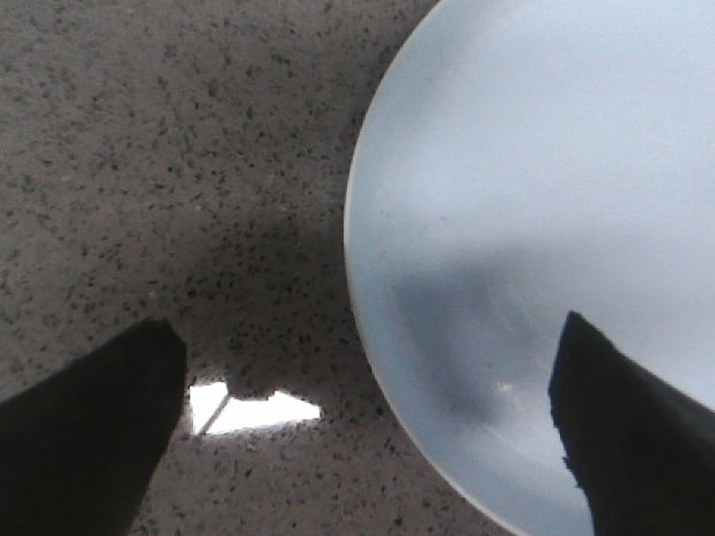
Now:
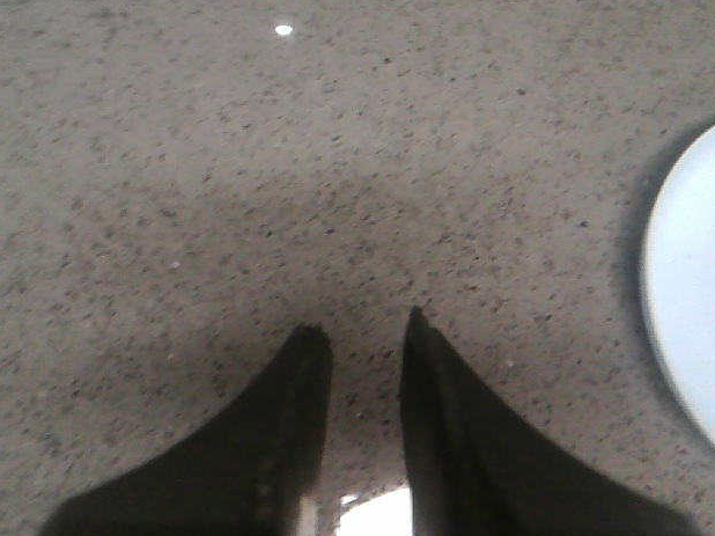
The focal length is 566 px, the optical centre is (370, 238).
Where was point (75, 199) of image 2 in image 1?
[169, 46]
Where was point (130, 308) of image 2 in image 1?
[248, 187]
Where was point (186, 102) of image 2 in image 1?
out of view
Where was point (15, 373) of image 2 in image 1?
[119, 267]
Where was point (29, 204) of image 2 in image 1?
[109, 53]
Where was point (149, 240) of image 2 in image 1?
[264, 98]
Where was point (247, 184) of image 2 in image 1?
[383, 17]
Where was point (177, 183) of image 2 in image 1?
[292, 19]
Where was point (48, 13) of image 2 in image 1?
out of view
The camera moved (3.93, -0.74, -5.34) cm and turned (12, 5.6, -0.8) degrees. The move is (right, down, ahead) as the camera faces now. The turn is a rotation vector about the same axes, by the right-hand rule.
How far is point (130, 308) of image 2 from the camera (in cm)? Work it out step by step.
In image 1: (248, 187)
Lens distortion: small
Corrected for the turn = (248, 187) rotated by (-12, -5.6, 0.8) degrees = (188, 304)
Shift in x = 188 − 130 = 58 px
Pixels from centre = 188 − 370 = -182 px
Depth = (focal length × move right − pixels from centre × move ahead) / shift = (566 × 3.93 − (-182) × (-5.34)) / 58 = (2224.38 − 971.88) / 58 = 1252.5 / 58 = 21.6 cm
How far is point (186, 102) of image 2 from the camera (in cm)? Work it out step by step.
In image 1: out of view, so can't triangulate
Depth by eye ≈ 24.8 cm
